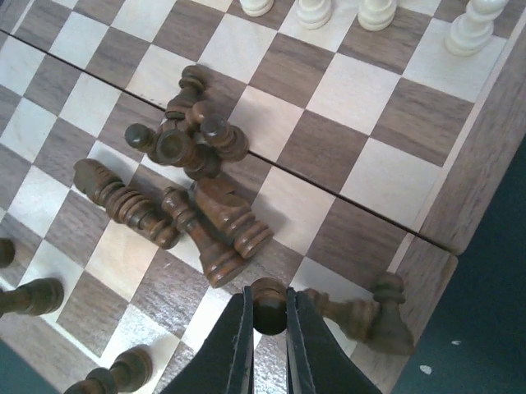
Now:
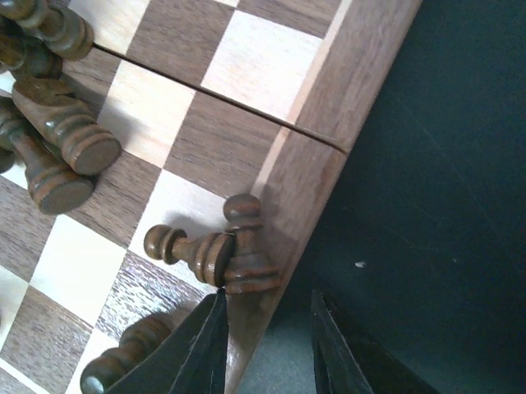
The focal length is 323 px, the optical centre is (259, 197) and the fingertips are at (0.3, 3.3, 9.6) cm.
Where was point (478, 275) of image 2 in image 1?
out of view
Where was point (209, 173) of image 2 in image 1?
[344, 263]
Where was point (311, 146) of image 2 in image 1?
[432, 250]
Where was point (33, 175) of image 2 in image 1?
[211, 259]
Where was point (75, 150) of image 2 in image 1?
[249, 243]
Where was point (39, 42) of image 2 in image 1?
[210, 149]
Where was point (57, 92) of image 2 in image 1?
[227, 191]
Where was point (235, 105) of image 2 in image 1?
[368, 212]
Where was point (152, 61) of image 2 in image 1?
[298, 169]
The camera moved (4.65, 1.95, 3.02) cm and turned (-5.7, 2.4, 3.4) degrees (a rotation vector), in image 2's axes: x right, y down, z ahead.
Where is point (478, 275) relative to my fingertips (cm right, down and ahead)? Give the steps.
In image 1: out of view, so can't triangulate
Depth ≈ 10.9 cm
Right of the camera = (x − centre x) × depth / focal length = (478 − 259) × 10.9 / 323 = 7.4 cm
Down from the camera = (y − centre y) × depth / focal length = (275 − 197) × 10.9 / 323 = 2.6 cm
From the fingertips = (right, down, depth) − fingertips = (7.4, 2.6, 10.9) − (0.3, 3.3, 9.6) = (7.1, -0.7, 1.3) cm
Would the fingertips close on that exact spot? no
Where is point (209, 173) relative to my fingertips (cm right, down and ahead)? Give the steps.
In image 1: (344, 263)
Lens distortion: small
With the camera's turn undone = (344, 263) rotated by (5.7, -2.4, -3.4) degrees = (331, 225)
Shift in x = 331 − 209 = 122 px
Pixels from centre = 331 − 259 = 72 px
Depth = (focal length × move right − pixels from centre × move ahead) / shift = (323 × 4.65 − 72 × 3.02) / 122 = (1501.95 − 217.44) / 122 = 1284.51 / 122 = 10.5 cm
Right of the camera = (x − centre x) × depth / focal length = (209 − 259) × 10.5 / 323 = -1.6 cm
Down from the camera = (y − centre y) × depth / focal length = (173 − 197) × 10.5 / 323 = -0.8 cm
From the fingertips = (right, down, depth) − fingertips = (-1.6, -0.8, 10.5) − (0.3, 3.3, 9.6) = (-1.9, -4.1, 0.9) cm
Would the fingertips close on that exact spot? no
